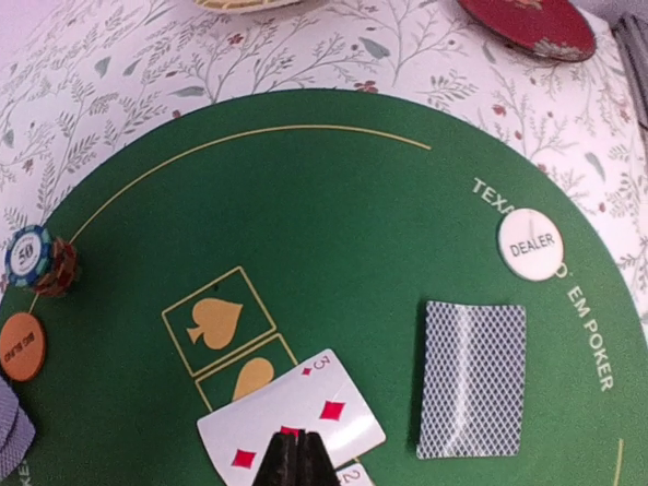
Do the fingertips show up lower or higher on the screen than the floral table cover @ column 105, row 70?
lower

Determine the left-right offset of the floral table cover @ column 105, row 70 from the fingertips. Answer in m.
left: 0.180

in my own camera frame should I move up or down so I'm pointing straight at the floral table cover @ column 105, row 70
up

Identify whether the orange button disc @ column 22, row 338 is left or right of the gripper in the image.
left

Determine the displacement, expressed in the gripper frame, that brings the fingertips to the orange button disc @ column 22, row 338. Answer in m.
left: 0.190; down: 0.052; forward: 0.099

